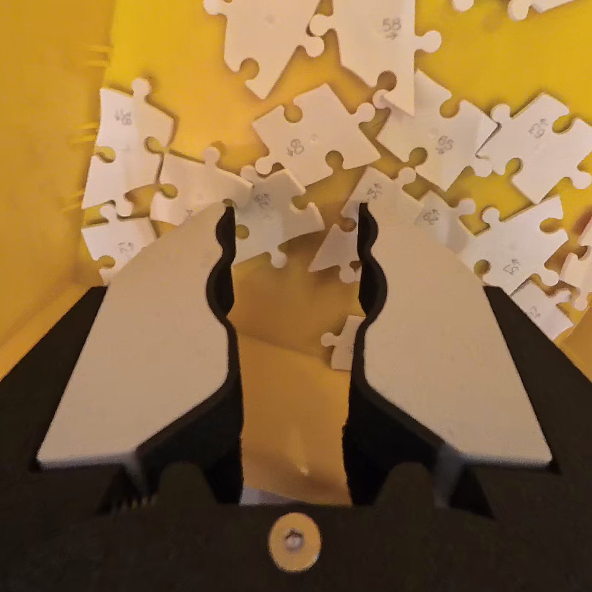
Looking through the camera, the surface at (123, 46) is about 0.121 meters away.
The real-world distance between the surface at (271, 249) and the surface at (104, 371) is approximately 0.084 meters.
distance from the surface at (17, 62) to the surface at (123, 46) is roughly 0.037 meters
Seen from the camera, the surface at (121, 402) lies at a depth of 0.072 meters.
